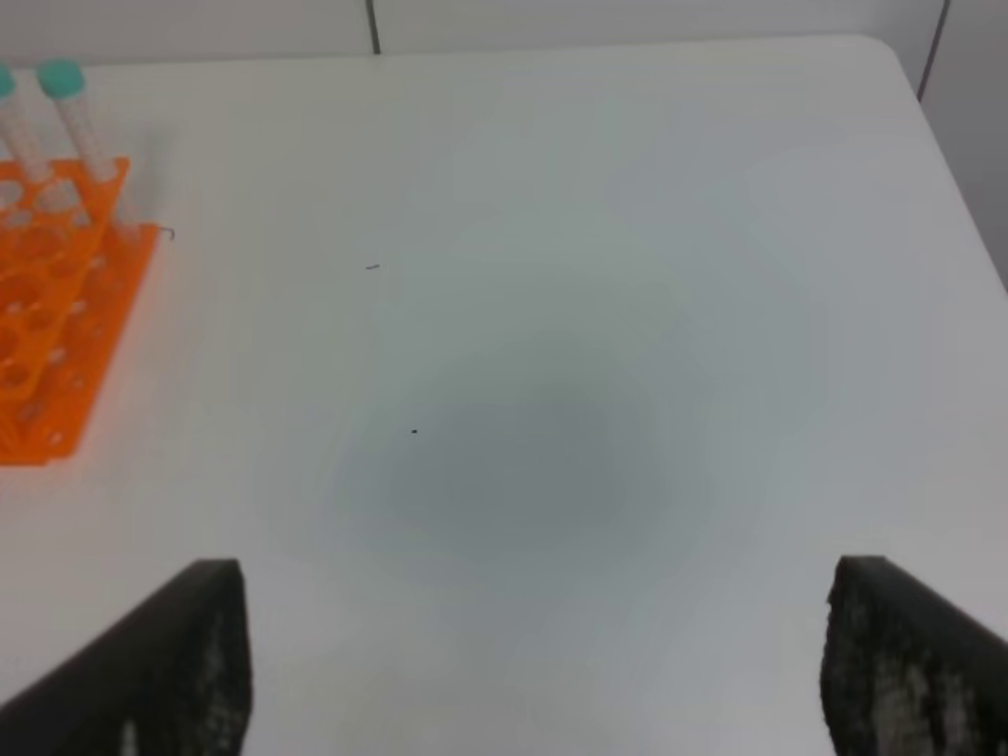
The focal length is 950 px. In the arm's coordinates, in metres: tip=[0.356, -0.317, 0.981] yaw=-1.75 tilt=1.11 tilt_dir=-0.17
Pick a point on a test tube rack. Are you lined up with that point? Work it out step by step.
Test tube rack: pixel (71, 268)
Spot straight below the gripper: below the picture
Error right in the picture ≈ -0.224 m
Error up in the picture ≈ 0.309 m
Picture right, in the arm's axes = (cos(yaw), sin(yaw)) = (cos(-1.75), sin(-1.75)) = (-0.178, -0.984)
Picture up, in the arm's axes = (-sin(yaw), cos(yaw)) = (0.984, -0.178)
Move = error right * picture right + error up * picture up = -0.224 * (-0.178, -0.984) + 0.309 * (0.984, -0.178) = (0.344, 0.165) m
Goal = tip + move = (0.356, -0.317) + (0.344, 0.165) = (0.700, -0.152) m
Distance to move = sqrt(0.344^2 + 0.165^2) = 0.382 m
Lined up (within 0.02 m)? 0.382 >= 0.02, so no
